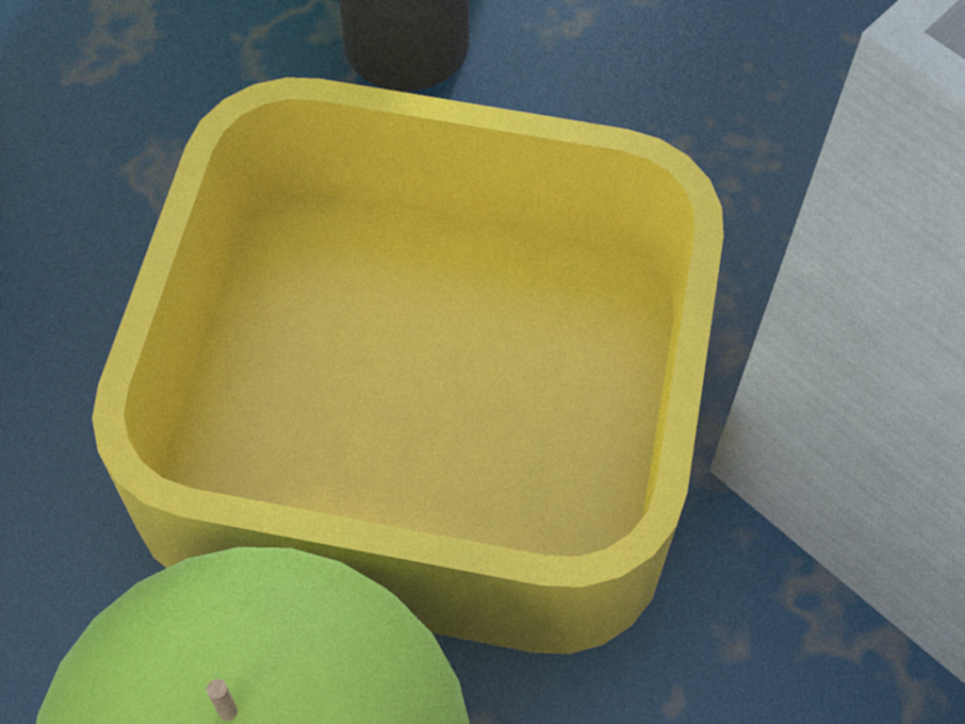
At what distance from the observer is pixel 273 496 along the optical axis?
0.877 ft

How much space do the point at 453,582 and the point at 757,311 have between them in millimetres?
93

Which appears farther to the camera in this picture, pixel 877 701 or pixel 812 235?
pixel 877 701

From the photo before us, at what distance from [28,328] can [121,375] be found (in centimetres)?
5.2

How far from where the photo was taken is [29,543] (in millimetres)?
266

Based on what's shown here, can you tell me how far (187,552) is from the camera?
0.248 metres

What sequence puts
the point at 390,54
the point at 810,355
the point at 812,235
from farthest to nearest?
the point at 390,54
the point at 810,355
the point at 812,235

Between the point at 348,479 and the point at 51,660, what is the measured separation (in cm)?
6.0

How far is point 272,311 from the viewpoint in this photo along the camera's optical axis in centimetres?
28.6

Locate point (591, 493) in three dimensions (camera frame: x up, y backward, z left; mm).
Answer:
(-24, -268, -20)

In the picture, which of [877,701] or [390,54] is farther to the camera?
[390,54]

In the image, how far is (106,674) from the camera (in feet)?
0.652

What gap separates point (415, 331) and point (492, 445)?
28 mm

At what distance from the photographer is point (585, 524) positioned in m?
0.265

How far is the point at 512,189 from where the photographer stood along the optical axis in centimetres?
28.5

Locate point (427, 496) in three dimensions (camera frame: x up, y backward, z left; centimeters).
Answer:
(-2.4, -26.8, 1.0)

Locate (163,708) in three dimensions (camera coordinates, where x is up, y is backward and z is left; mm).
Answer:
(-45, -193, 42)

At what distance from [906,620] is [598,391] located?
69 millimetres

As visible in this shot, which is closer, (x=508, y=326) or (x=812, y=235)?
(x=812, y=235)

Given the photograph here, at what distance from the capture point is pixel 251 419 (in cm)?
27.5

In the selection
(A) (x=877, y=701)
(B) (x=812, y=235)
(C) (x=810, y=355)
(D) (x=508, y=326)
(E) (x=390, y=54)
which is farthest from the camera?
(E) (x=390, y=54)

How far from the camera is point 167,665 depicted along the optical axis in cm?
19.6

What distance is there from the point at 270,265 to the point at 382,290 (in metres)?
0.023
